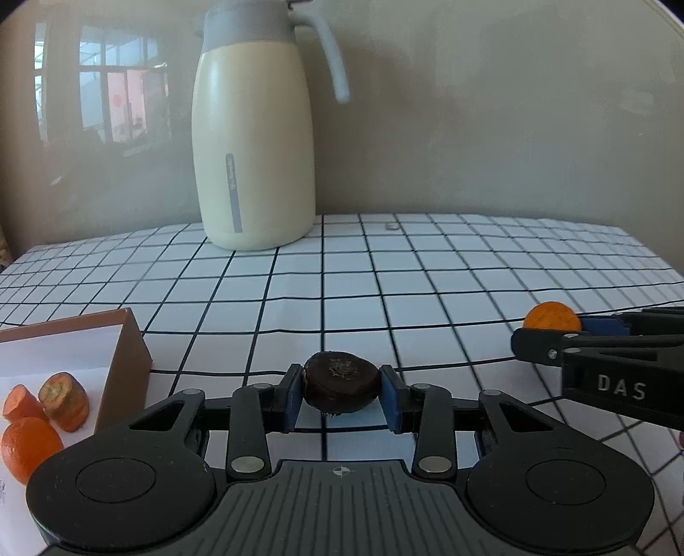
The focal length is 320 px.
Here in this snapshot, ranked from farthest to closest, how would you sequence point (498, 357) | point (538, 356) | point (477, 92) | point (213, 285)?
1. point (477, 92)
2. point (213, 285)
3. point (498, 357)
4. point (538, 356)

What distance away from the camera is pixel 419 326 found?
0.733 feet

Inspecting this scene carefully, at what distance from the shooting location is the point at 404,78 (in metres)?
0.333

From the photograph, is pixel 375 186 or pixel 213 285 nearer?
pixel 213 285

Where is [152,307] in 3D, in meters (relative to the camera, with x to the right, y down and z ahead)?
(-0.163, 0.010, 0.241)

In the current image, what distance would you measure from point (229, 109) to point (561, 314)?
306 mm

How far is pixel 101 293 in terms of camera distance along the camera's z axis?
0.260 meters

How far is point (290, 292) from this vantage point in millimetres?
261

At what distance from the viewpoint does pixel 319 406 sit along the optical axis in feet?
0.438

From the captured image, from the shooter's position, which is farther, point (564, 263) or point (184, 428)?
point (564, 263)

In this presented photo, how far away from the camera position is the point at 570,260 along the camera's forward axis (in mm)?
312

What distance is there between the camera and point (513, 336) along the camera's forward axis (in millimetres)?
165

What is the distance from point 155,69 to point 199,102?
169 mm

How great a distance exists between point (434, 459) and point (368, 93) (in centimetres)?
40.4

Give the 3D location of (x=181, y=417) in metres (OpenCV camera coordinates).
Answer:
(-0.044, 0.034, 0.076)

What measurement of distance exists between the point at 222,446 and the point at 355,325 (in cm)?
12.3

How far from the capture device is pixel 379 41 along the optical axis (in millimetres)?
304
